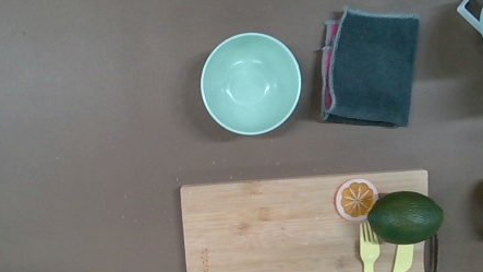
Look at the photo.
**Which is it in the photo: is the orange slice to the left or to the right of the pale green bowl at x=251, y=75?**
Right

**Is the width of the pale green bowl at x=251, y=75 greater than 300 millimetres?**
Nope

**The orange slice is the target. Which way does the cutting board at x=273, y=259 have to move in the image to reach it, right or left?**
Right

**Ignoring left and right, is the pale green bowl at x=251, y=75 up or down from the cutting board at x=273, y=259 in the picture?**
Up

